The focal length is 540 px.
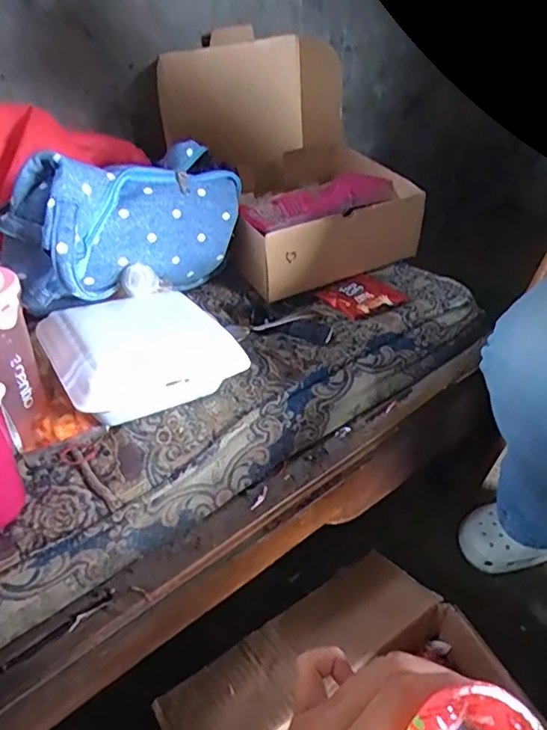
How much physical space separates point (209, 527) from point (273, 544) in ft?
0.274

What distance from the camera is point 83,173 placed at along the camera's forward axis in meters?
0.572

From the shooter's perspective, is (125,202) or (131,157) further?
(131,157)

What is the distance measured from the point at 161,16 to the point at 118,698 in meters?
0.981

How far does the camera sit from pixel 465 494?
87.0 cm

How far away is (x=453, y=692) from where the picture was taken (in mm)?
207

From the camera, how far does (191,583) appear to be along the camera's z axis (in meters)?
0.517

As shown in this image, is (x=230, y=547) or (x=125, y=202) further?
(x=125, y=202)

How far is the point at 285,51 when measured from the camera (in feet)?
3.174

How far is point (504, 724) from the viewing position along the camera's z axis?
0.211 m

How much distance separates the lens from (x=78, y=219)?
567 mm

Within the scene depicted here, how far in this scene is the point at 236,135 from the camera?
100.6 cm

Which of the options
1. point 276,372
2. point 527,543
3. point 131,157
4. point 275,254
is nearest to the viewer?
point 276,372

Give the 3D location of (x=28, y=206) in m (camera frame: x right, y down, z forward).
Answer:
(-0.270, -0.174, 0.592)

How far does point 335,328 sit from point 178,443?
256 mm

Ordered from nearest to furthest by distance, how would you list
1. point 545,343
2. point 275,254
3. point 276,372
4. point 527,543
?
point 545,343 < point 276,372 < point 275,254 < point 527,543

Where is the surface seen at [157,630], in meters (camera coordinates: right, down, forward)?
(-0.110, 0.251, 0.509)

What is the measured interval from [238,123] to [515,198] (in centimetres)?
104.4

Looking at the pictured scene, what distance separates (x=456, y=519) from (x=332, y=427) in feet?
1.239

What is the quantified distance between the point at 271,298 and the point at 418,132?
858 millimetres

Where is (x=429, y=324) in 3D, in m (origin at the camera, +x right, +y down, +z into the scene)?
(0.200, -0.051, 0.689)

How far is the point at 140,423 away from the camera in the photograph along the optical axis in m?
0.559

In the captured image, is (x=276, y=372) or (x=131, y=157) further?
(x=131, y=157)
